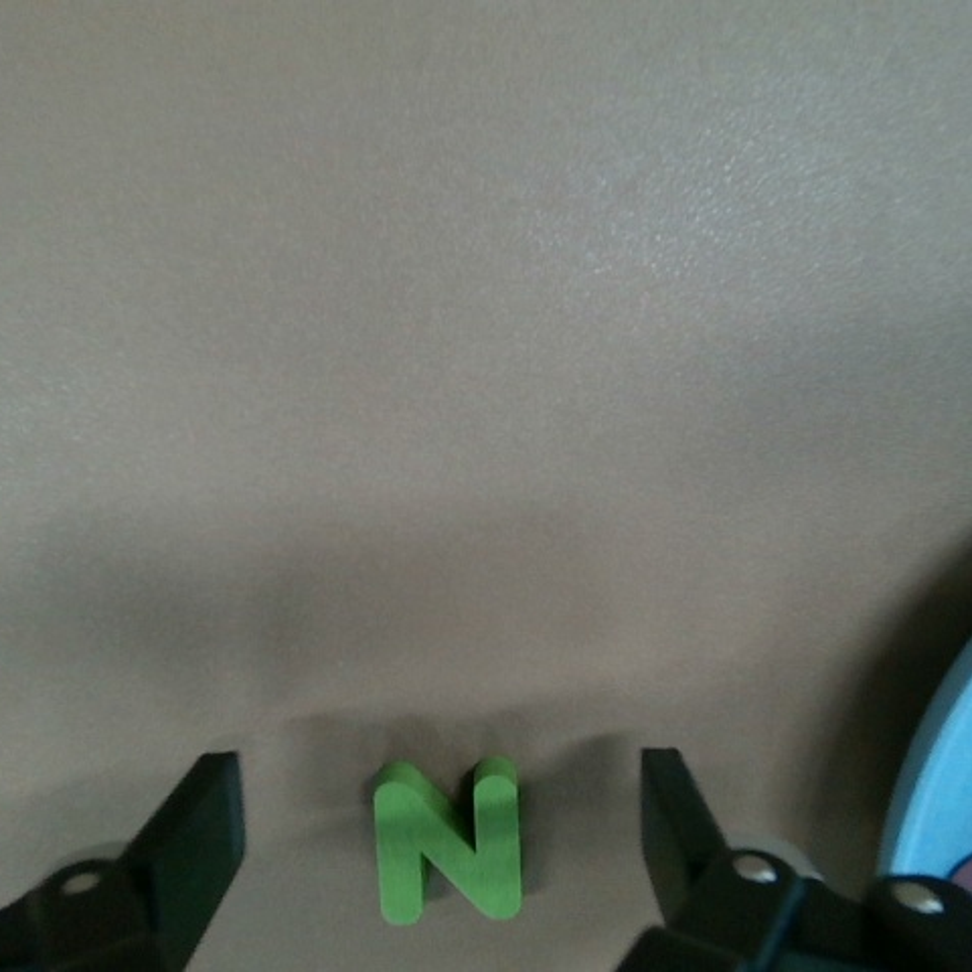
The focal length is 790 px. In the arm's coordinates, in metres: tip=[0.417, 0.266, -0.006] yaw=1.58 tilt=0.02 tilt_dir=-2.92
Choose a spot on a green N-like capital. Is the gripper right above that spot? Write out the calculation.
Green N-like capital: at (418, 825)
Where the gripper would land: (441, 774)
Gap right in the image ≈ -0.005 m
Gap up in the image ≈ -0.008 m
Image right, in the arm's axes = (cos(yaw), sin(yaw)) = (cos(1.58), sin(1.58)) = (-0.009, 1.000)
Image up, in the arm's axes = (-sin(yaw), cos(yaw)) = (-1.000, -0.009)
Move = gap right × image right + gap up × image up = -0.005 × (-0.009, 1.000) + (-0.008) × (-1.000, -0.009) = (0.008, -0.005) m
New position = tip + move = (0.417, 0.266) + (0.008, -0.005) = (0.425, 0.261) m
Distance to move = √(0.008² + (-0.005)²) = 0.009 m
Lined up (within 0.02 m)? 0.009 < 0.02, so yes
